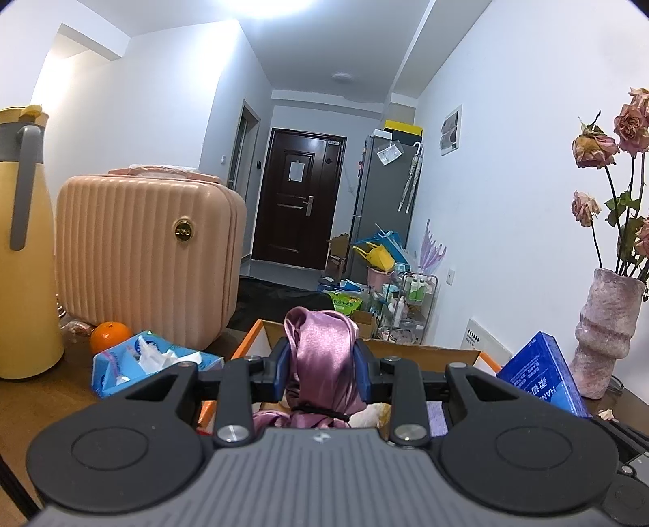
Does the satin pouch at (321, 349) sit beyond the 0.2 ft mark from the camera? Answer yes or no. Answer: Yes.
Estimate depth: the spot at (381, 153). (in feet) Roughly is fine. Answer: 9
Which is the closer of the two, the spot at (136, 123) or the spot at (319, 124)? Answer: spot at (136, 123)
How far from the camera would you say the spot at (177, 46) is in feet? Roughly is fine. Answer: 7
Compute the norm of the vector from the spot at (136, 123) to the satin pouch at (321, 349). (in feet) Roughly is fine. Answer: 10
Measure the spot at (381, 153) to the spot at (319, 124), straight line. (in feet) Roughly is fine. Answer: 7
